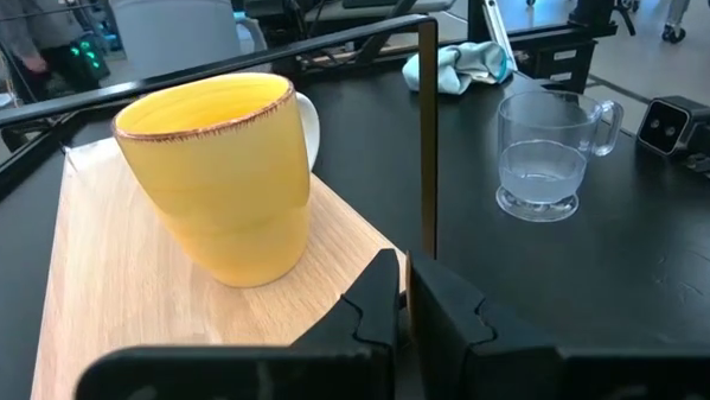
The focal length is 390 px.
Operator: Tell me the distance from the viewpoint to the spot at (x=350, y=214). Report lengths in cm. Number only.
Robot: 26.9
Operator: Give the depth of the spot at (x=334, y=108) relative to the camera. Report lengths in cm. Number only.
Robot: 56.9
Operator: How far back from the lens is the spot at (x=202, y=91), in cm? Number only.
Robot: 22.4
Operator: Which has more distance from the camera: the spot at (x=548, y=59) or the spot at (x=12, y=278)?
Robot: spot at (x=548, y=59)
